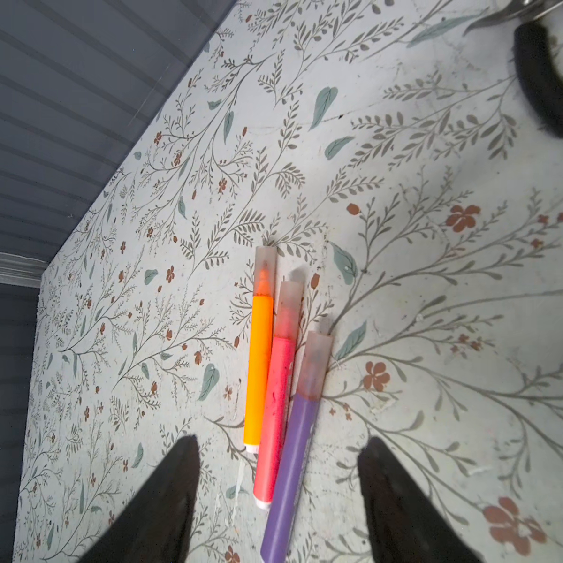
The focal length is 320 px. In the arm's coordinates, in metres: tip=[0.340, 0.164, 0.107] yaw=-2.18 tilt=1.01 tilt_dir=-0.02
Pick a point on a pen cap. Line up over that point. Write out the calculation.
Pen cap: pixel (317, 353)
Going straight down, the gripper lands at: (399, 424)
Gap right in the image ≈ -0.040 m
Gap up in the image ≈ 0.035 m
Image right, in the arm's axes = (cos(yaw), sin(yaw)) = (cos(-2.18), sin(-2.18)) = (-0.572, -0.820)
Image up, in the arm's axes = (-sin(yaw), cos(yaw)) = (0.820, -0.572)
Move = gap right × image right + gap up × image up = -0.040 × (-0.572, -0.820) + 0.035 × (0.820, -0.572) = (0.052, 0.013) m
Target = tip + move = (0.340, 0.164) + (0.052, 0.013) = (0.392, 0.177) m
Distance to move = √(0.052² + 0.013²) = 0.054 m
Lined up to begin with (within 0.02 m)? 0.054 ≥ 0.02, so no
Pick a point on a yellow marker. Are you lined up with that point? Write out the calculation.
Yellow marker: pixel (264, 274)
Going straight down, the gripper lands at: (399, 424)
Gap right in the image ≈ -0.083 m
Gap up in the image ≈ 0.091 m
Image right, in the arm's axes = (cos(yaw), sin(yaw)) = (cos(-2.18), sin(-2.18)) = (-0.572, -0.820)
Image up, in the arm's axes = (-sin(yaw), cos(yaw)) = (0.820, -0.572)
Move = gap right × image right + gap up × image up = -0.083 × (-0.572, -0.820) + 0.091 × (0.820, -0.572) = (0.122, 0.016) m
Target = tip + move = (0.340, 0.164) + (0.122, 0.016) = (0.462, 0.180) m
Distance to move = √(0.122² + 0.016²) = 0.123 m
Lined up (within 0.02 m)? 0.123 ≥ 0.02, so no
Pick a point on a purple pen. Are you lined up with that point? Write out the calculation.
Purple pen: pixel (301, 423)
Going straight down, the gripper lands at: (399, 424)
Gap right in the image ≈ -0.053 m
Gap up in the image ≈ -0.002 m
Image right, in the arm's axes = (cos(yaw), sin(yaw)) = (cos(-2.18), sin(-2.18)) = (-0.572, -0.820)
Image up, in the arm's axes = (-sin(yaw), cos(yaw)) = (0.820, -0.572)
Move = gap right × image right + gap up × image up = -0.053 × (-0.572, -0.820) + (-0.002) × (0.820, -0.572) = (0.029, 0.045) m
Target = tip + move = (0.340, 0.164) + (0.029, 0.045) = (0.369, 0.209) m
Distance to move = √(0.029² + 0.045²) = 0.054 m
Lined up (within 0.02 m)? 0.054 ≥ 0.02, so no
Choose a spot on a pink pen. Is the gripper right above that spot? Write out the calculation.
Pink pen: pixel (292, 288)
Going straight down, the gripper lands at: (399, 424)
Gap right in the image ≈ -0.058 m
Gap up in the image ≈ 0.076 m
Image right, in the arm's axes = (cos(yaw), sin(yaw)) = (cos(-2.18), sin(-2.18)) = (-0.572, -0.820)
Image up, in the arm's axes = (-sin(yaw), cos(yaw)) = (0.820, -0.572)
Move = gap right × image right + gap up × image up = -0.058 × (-0.572, -0.820) + 0.076 × (0.820, -0.572) = (0.095, 0.004) m
Target = tip + move = (0.340, 0.164) + (0.095, 0.004) = (0.435, 0.168) m
Distance to move = √(0.095² + 0.004²) = 0.095 m
Lined up (within 0.02 m)? 0.095 ≥ 0.02, so no
